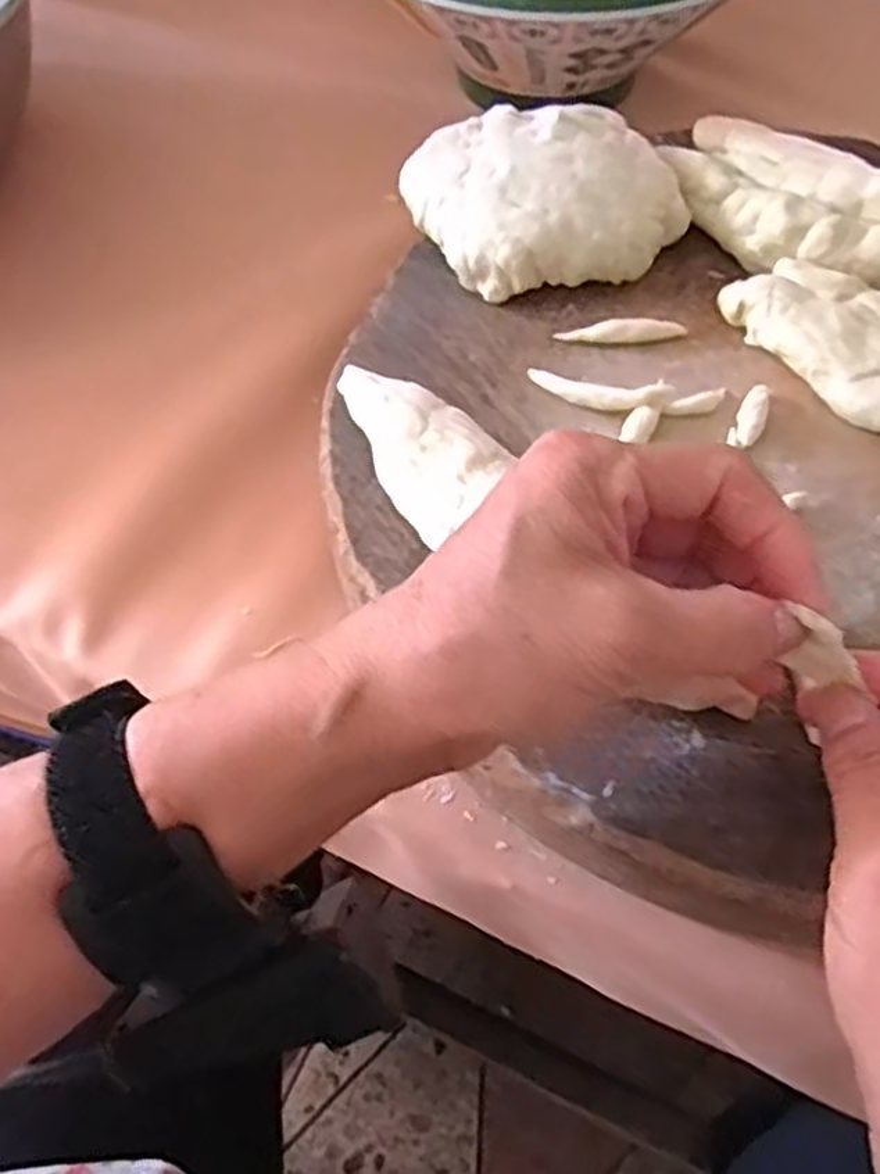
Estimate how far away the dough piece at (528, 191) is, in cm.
39.7
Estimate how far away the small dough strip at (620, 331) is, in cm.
37.6
